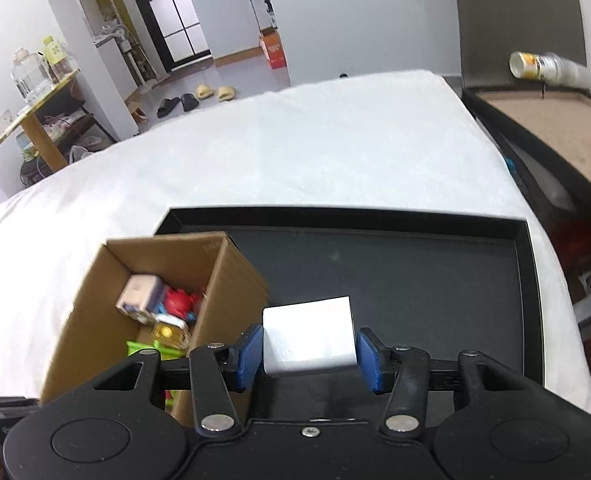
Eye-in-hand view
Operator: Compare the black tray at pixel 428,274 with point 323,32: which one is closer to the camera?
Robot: the black tray at pixel 428,274
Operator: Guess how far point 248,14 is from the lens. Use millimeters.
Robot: 2069 mm
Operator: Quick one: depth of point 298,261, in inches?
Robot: 12.2 in
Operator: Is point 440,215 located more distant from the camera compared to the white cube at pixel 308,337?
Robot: yes
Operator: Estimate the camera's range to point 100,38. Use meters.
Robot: 2.009 m
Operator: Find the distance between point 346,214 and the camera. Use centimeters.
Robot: 29.9 cm
